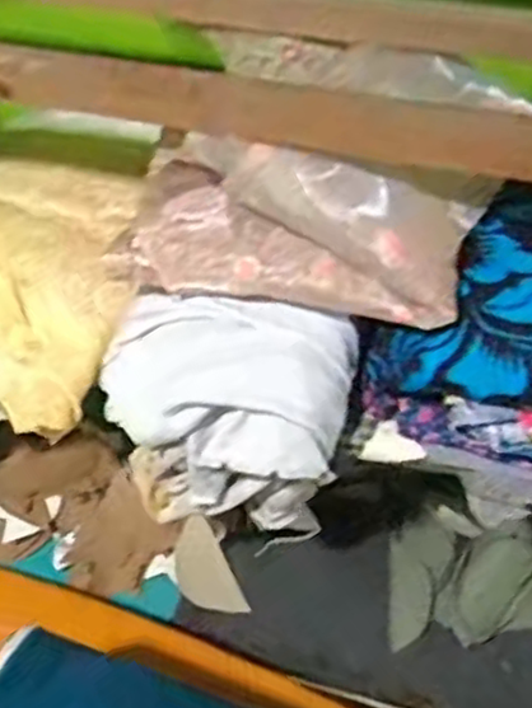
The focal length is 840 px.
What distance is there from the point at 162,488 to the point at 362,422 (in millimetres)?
170

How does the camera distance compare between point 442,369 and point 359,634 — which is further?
point 359,634

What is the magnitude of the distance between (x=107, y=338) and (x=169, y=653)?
0.26 meters

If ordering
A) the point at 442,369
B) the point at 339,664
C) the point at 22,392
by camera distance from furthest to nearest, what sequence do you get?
the point at 339,664 > the point at 22,392 > the point at 442,369

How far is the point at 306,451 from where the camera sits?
566 millimetres

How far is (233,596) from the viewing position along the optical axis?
803 mm

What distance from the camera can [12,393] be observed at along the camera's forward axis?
617 mm

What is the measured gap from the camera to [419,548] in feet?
2.71

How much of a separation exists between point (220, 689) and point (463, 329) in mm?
352

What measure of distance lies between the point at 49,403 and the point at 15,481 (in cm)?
32.6

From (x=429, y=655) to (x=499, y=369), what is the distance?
0.35 m

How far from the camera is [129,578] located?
2.767ft

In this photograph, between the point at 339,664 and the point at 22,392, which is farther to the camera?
the point at 339,664

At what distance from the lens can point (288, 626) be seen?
788 mm

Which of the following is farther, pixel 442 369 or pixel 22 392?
pixel 22 392

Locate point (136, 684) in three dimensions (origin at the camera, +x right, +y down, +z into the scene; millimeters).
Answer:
(-80, 204, 503)

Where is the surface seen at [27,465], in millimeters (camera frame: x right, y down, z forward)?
(-262, 124, 909)

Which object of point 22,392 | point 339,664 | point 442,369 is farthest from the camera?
point 339,664

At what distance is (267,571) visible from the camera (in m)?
0.81

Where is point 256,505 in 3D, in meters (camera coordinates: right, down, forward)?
(-0.008, 0.121, 0.661)

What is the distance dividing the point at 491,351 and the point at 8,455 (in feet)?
1.88

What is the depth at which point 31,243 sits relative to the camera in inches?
26.44

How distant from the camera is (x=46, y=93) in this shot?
0.55 m
